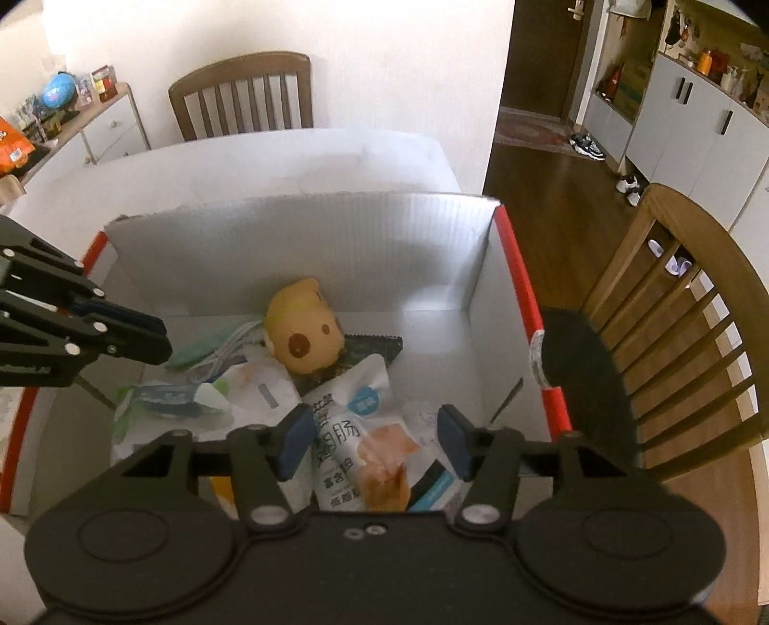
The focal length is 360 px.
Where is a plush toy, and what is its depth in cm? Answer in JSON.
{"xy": [303, 328], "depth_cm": 20.1}
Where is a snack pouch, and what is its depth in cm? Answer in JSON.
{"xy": [369, 463], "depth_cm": 15.9}
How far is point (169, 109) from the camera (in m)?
0.95
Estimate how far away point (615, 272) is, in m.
0.58
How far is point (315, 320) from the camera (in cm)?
20.4
